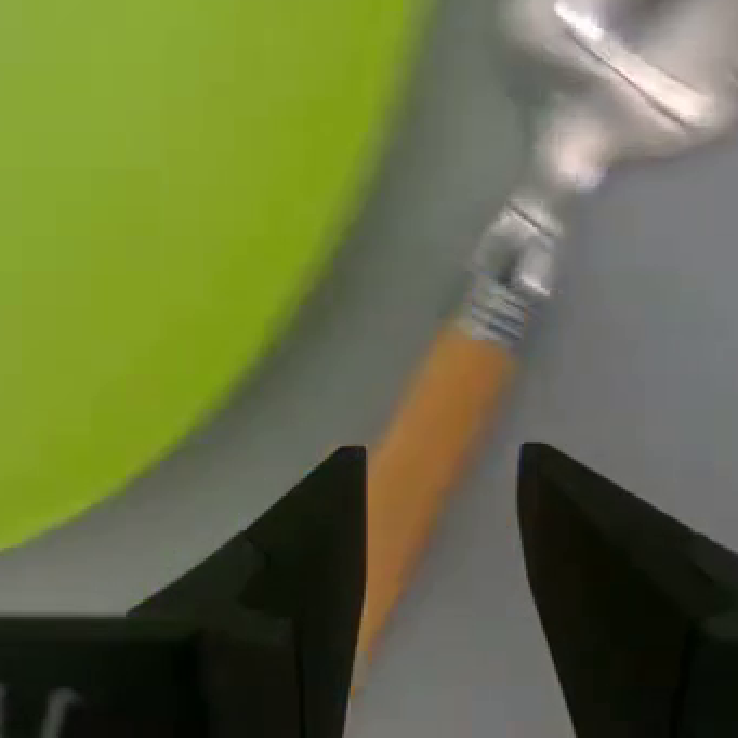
Q: With x increasing rightward in the image, would sorting the list [the spoon at (654, 42), the orange handle at (418, 459)] by descending x leave it unchanged?
A: Yes
Q: Would a coin placed midway between the orange handle at (418, 459) and the spoon at (654, 42) be on the left of the spoon at (654, 42) in the photo?
A: Yes
